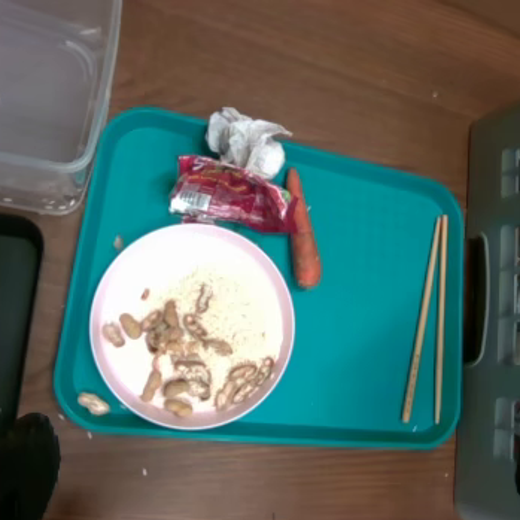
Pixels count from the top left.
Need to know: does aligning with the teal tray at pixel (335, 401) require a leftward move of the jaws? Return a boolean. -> false
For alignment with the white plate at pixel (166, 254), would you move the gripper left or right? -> left
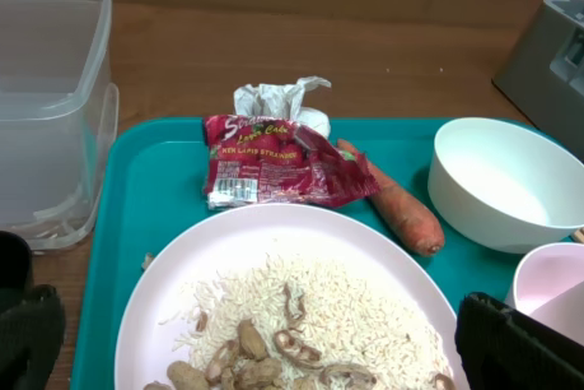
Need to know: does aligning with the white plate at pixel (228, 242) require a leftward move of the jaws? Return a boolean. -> true
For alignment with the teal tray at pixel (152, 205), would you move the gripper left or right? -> left
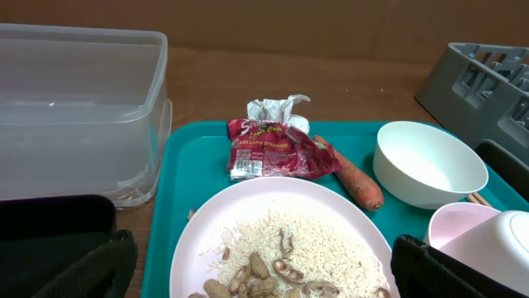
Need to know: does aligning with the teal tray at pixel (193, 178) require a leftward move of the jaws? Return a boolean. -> true
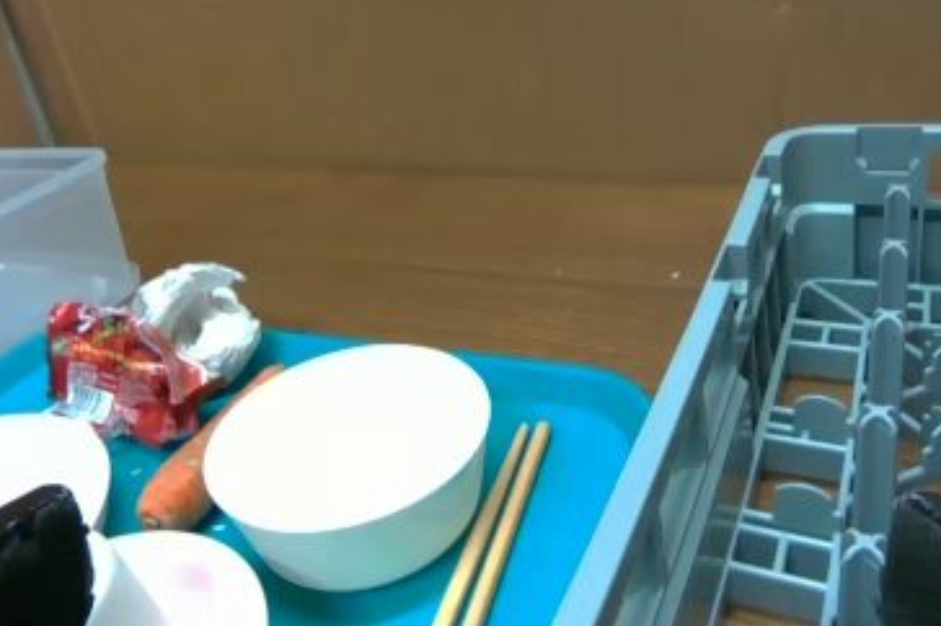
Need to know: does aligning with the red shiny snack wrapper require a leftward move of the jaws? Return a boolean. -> true
